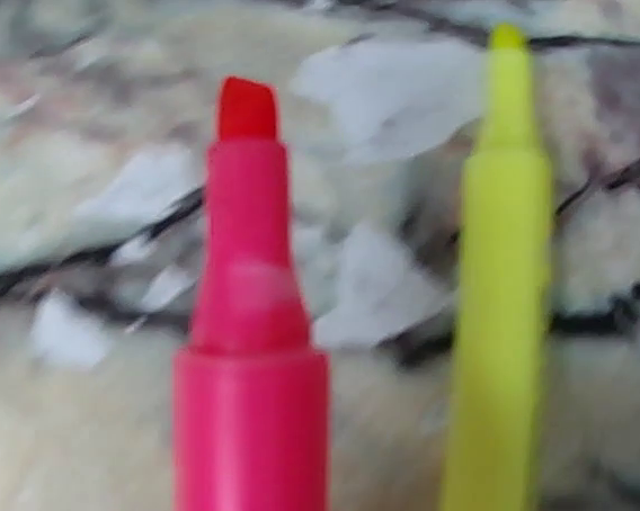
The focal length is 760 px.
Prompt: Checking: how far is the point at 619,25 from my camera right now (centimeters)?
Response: 13.3 centimeters

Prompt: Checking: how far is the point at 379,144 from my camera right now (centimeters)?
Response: 13.3 centimeters

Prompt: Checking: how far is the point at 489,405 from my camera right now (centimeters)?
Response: 11.2 centimeters

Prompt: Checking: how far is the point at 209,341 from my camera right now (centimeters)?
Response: 6.7 centimeters

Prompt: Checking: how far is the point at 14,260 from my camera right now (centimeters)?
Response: 13.5 centimeters

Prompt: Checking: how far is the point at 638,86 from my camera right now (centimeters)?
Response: 13.1 centimeters

